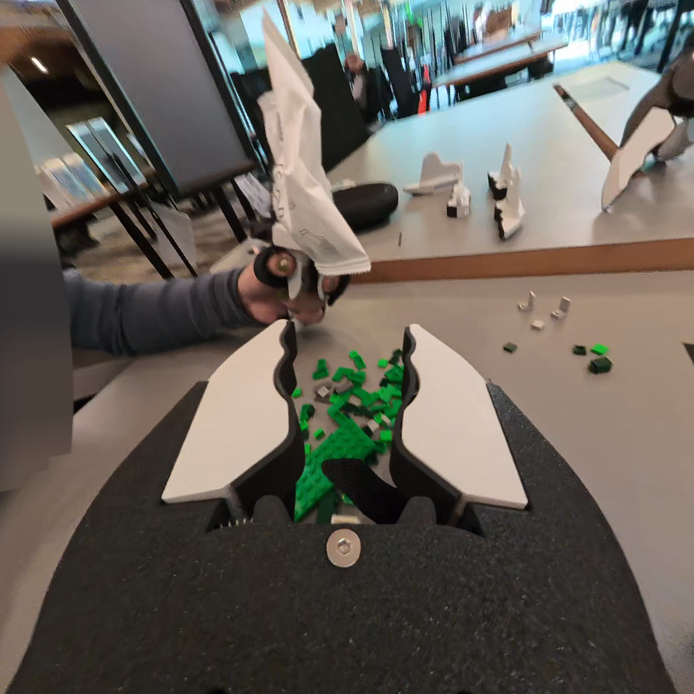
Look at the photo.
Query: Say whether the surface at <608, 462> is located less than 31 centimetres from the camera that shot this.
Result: Yes.
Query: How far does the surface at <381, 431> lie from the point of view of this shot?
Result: Approx. 21.7 centimetres.
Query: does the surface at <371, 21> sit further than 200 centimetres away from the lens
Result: Yes.
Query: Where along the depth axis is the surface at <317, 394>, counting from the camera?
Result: Approx. 26.6 centimetres.
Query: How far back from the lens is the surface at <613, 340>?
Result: Approx. 22.7 centimetres.
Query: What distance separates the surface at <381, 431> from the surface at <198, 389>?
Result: Approx. 15.6 centimetres.
